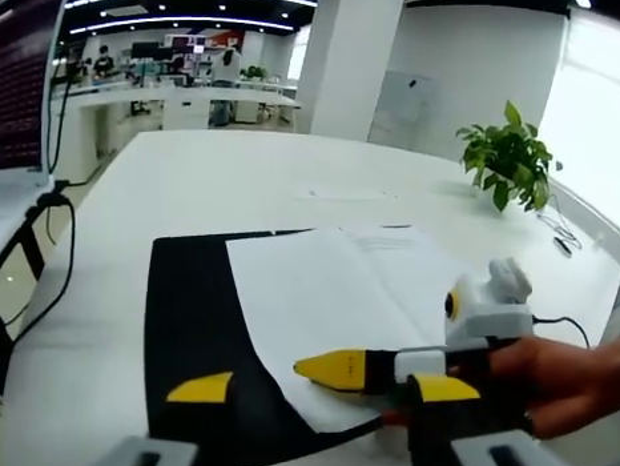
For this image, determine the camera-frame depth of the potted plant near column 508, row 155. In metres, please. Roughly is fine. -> The depth is 0.73 m.
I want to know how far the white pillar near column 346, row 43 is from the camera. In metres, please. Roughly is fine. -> Maybe 2.37 m.
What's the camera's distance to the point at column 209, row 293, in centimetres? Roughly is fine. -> Close to 31 cm.
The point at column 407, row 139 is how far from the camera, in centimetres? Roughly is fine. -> Approximately 322 cm.
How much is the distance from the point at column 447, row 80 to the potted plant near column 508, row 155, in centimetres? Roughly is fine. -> Around 249 cm.
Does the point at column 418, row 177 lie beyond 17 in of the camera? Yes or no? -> Yes
